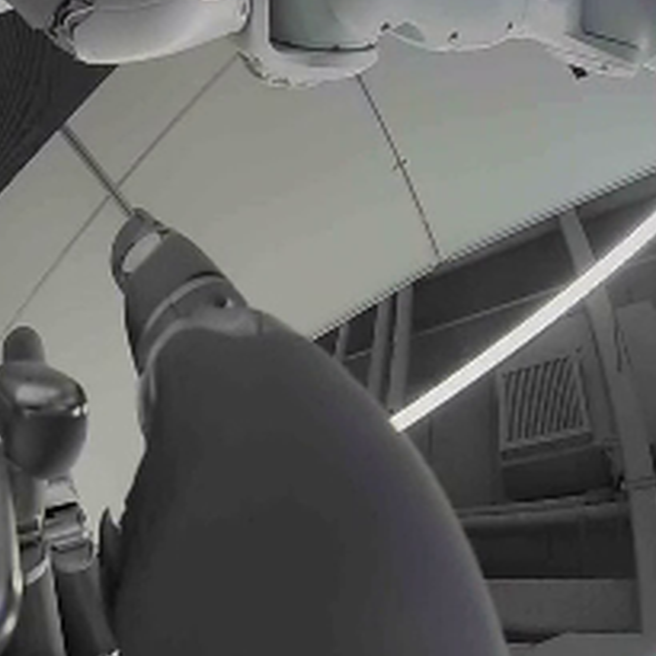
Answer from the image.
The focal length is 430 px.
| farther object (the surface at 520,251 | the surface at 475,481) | the surface at 520,251 |
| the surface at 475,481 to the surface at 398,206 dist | 2.02 m |
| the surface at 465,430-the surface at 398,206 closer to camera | the surface at 398,206 |
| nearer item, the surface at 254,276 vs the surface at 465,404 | the surface at 254,276 |
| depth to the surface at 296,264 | 1.60 m |
